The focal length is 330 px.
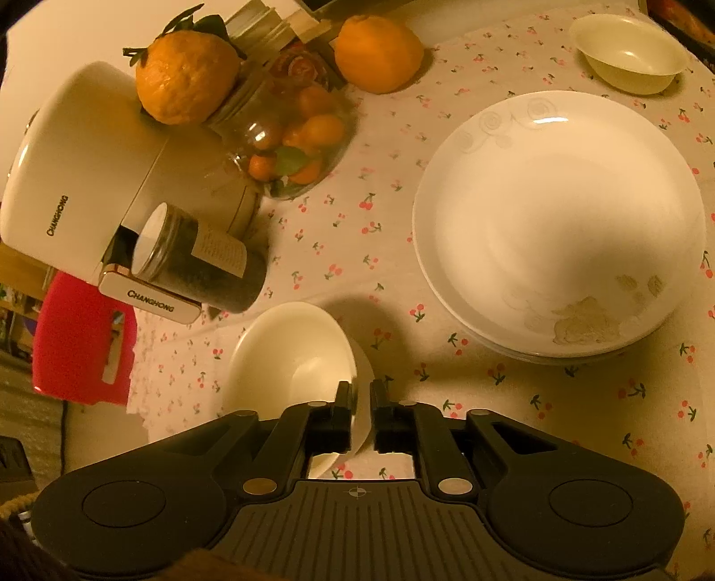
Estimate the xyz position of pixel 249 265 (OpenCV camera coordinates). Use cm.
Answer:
(-10.5, -4.3, 30.9)

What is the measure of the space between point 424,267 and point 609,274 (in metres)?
0.105

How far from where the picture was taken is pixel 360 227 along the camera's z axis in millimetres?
271

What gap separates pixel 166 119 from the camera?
22.4 cm

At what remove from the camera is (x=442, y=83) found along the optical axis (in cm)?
28.0

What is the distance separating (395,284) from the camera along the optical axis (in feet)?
0.778

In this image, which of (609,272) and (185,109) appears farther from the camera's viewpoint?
(185,109)

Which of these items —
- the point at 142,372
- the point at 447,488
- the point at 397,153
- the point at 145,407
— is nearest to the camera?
the point at 447,488

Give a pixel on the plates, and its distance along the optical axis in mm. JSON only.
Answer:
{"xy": [559, 224], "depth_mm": 171}

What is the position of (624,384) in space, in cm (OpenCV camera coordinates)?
(14.5, 4.1, 13.7)

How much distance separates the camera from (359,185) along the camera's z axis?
288 mm

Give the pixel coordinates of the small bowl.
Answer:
[630,52]

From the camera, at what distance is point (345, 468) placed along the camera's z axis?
21.3cm

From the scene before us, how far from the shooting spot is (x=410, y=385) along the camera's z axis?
8.19 inches

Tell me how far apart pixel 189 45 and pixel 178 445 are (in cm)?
29.1

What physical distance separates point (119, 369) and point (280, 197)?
56.8cm

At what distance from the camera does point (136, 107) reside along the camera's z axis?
0.237 meters

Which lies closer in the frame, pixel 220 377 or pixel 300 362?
pixel 300 362

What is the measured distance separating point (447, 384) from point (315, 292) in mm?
136
